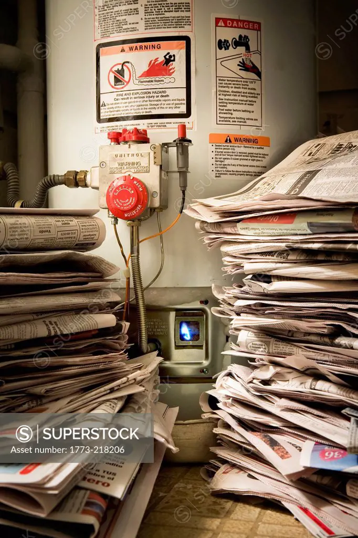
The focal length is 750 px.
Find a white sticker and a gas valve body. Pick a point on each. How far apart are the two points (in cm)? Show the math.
White sticker: pixel (237, 72), depth: about 108.4 cm
Gas valve body: pixel (132, 175), depth: about 104.4 cm
Difference in the image plane: about 21.5 cm
Depth difference = 108.4 - 104.4 = 4.0 cm
Distance = sqrt(difference in the image plane^2 + depth difference^2) = sqrt(21.5^2 + 4.0^2) = 21.9 cm
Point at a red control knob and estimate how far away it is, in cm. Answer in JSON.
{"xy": [127, 198], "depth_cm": 102.6}
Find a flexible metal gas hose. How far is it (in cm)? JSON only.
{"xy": [138, 290], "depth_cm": 106.2}
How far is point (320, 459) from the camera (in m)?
0.861
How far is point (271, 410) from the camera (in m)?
0.953
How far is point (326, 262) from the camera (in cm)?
93.9
